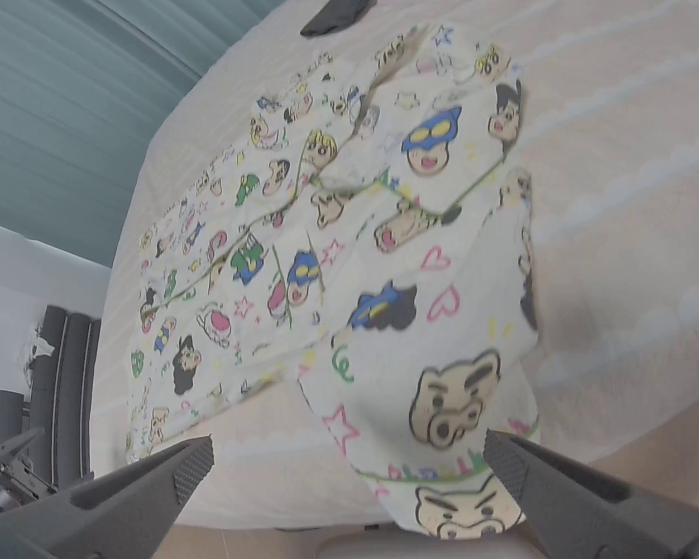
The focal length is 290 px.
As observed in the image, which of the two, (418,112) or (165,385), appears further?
(165,385)

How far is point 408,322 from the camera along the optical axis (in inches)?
6.61

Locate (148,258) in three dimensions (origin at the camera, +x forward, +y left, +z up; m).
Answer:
(0.493, 0.393, 0.045)

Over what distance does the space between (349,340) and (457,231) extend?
98 millimetres

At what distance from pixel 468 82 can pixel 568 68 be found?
8.9 cm

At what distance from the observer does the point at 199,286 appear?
33.7 centimetres

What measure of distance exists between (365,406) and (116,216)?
7.535ft

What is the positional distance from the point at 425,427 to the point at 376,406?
2.9cm

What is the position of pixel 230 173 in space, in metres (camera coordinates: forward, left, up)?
(0.397, 0.175, 0.158)

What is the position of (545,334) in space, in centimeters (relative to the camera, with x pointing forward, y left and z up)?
(13.8, -10.7, -2.9)

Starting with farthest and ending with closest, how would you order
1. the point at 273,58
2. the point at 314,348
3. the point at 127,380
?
the point at 273,58
the point at 127,380
the point at 314,348

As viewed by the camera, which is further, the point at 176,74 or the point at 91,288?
the point at 91,288

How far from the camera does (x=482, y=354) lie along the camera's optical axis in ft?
0.490

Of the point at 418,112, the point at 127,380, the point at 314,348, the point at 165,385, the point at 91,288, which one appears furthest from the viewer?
the point at 91,288

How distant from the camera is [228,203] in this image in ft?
1.210

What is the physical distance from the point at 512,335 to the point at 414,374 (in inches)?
2.33

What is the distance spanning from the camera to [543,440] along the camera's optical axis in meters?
0.127

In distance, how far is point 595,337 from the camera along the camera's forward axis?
0.123 metres

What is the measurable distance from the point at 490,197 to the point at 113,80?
1800 millimetres

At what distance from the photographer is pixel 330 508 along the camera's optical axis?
180mm

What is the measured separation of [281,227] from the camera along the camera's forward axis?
10.73 inches

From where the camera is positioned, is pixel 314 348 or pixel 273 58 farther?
pixel 273 58

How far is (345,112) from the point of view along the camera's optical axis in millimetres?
277
